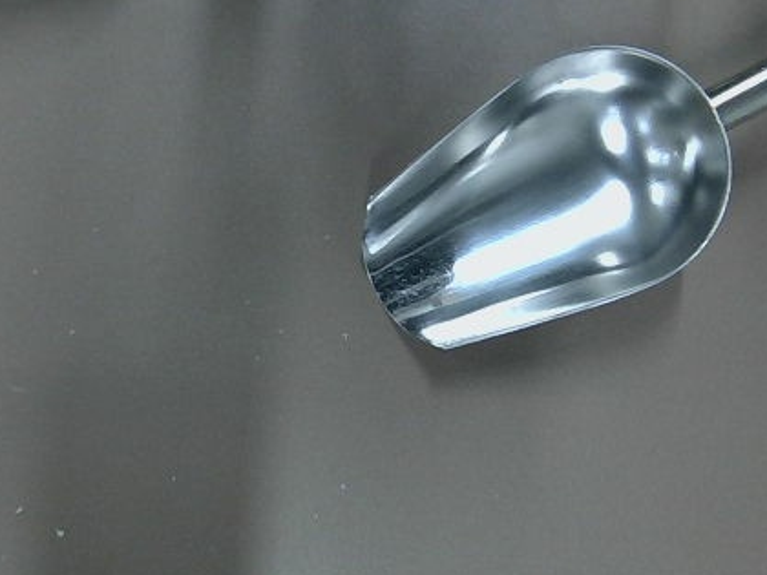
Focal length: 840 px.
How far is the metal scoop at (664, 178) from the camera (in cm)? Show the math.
Real size: about 8.6 cm
Endpoints: (621, 48), (691, 259)
Size in the image = sqrt((691 - 621)^2 + (259 - 48)^2) = 222 px
Depth = focal length * real size / size in the image = 840 * 8.6 / 222 = 32.5 cm
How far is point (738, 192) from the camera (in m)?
0.367
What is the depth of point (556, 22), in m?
0.371
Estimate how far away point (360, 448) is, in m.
0.354
